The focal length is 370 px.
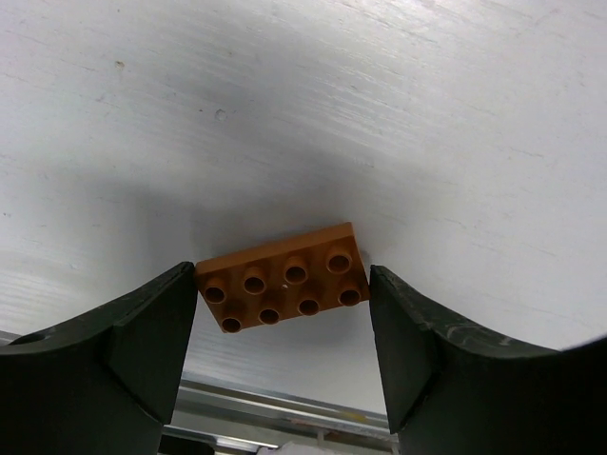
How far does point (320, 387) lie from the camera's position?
0.196 meters

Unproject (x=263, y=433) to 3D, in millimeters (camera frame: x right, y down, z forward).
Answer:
(-24, 123, 221)

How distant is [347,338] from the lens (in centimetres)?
17.8

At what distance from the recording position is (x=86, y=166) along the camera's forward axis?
0.437 feet

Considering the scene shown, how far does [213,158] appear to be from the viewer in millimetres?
133

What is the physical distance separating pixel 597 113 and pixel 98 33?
164 mm

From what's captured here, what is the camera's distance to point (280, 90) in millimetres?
122

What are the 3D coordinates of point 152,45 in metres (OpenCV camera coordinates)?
(-0.047, -0.056, 0.114)

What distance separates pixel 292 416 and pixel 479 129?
18.3cm

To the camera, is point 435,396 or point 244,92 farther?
point 244,92

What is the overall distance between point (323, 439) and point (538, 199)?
0.180 meters

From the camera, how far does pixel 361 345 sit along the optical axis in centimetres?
18.0

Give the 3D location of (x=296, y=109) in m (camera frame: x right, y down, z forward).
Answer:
(-0.002, -0.039, 0.125)

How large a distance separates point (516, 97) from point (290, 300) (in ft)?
0.348

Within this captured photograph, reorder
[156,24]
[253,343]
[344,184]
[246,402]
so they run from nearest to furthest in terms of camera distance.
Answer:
[156,24], [344,184], [253,343], [246,402]

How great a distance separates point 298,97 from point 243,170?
0.106ft

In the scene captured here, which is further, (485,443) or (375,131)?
(375,131)

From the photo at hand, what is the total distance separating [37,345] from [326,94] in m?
0.103

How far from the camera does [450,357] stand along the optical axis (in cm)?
7.1

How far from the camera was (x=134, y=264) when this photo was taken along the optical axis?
155mm

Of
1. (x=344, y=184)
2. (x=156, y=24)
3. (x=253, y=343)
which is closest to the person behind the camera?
(x=156, y=24)

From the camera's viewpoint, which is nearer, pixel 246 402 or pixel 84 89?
pixel 84 89

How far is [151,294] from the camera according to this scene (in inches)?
4.18
